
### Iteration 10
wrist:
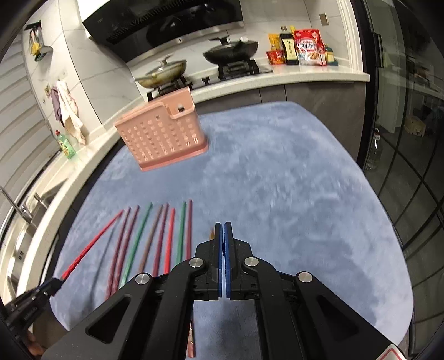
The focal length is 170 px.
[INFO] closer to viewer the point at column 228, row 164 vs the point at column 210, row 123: the point at column 228, row 164
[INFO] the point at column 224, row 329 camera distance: 136mm
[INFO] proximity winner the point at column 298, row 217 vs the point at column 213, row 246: the point at column 213, row 246
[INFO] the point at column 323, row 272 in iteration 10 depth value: 151mm

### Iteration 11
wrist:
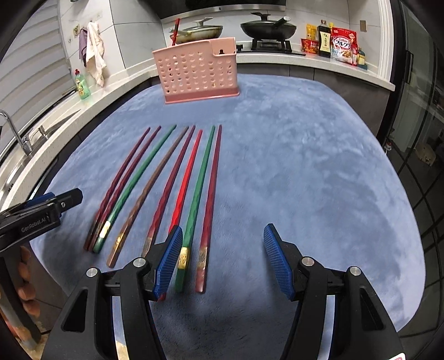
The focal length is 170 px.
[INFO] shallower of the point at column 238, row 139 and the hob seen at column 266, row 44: the point at column 238, row 139

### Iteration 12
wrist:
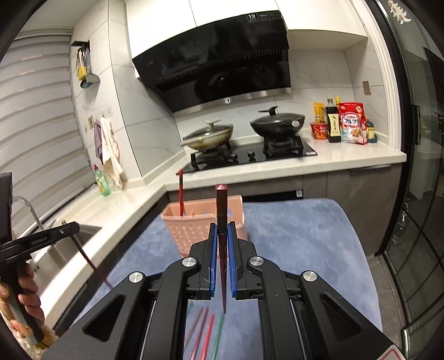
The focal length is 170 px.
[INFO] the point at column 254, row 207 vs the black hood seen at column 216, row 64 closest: the point at column 254, row 207
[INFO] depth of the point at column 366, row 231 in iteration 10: 162mm

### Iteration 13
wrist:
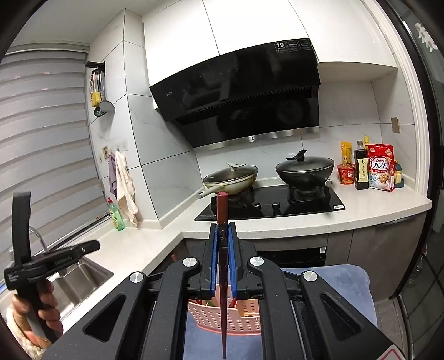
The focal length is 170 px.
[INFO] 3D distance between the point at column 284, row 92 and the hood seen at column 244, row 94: 219mm
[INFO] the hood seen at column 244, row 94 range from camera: 757mm
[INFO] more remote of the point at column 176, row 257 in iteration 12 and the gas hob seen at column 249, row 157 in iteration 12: the gas hob seen at column 249, row 157 in iteration 12
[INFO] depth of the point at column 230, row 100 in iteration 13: 805mm
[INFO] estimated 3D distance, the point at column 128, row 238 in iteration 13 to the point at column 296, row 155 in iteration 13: 996mm
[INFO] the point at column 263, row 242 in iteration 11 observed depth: 141mm
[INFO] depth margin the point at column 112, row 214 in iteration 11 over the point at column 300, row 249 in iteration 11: 39mm
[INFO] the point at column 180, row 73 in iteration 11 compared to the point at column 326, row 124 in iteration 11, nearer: the point at column 326, row 124 in iteration 11
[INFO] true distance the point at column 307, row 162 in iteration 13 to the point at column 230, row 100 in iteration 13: 495mm
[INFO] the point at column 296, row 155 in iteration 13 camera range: 794mm
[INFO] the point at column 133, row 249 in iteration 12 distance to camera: 506mm
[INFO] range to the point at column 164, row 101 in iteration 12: 1138mm
